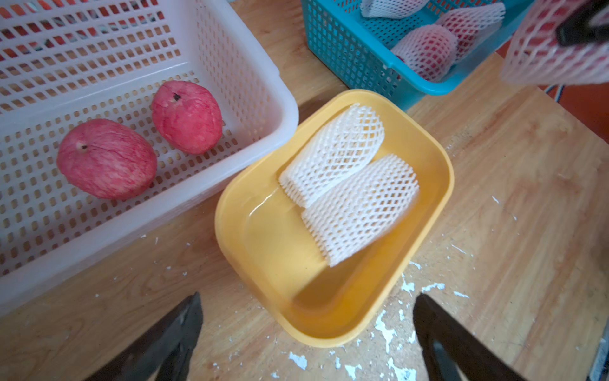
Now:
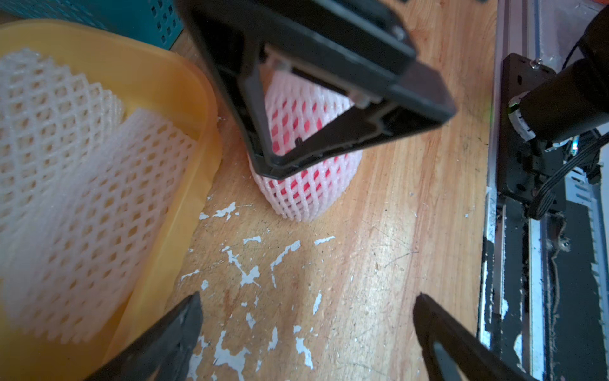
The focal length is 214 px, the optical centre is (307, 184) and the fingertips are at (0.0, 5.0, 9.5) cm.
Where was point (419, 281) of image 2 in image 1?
[524, 370]
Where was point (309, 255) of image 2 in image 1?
[448, 298]
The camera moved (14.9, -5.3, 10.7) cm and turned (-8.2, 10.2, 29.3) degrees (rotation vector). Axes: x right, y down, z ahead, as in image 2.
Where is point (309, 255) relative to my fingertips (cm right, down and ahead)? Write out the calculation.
Same point in image 1: (448, 298)
Lens distortion: small
Without the rotation = (448, 298) rotated by (8.2, -10.2, -29.3) degrees = (420, 191)
Parallax in x = 420 - 309 = 111 px
Pixels from centre = 420 - 307 = 113 px
Depth = (focal length * move right - pixels from centre * move ahead) / parallax = (214 * 14.9 - 113 * 10.7) / 111 = (3188.6 - 1209.1) / 111 = 1979.5 / 111 = 17.8 cm
Right of the camera: about 0.2 cm
Down from the camera: about 5.6 cm
Offset = (right, down, depth) - fingertips = (0.2, 5.6, 17.8) - (0.0, 5.0, 9.5) = (0.2, 0.6, 8.3) cm
Would the fingertips close on that exact spot? no
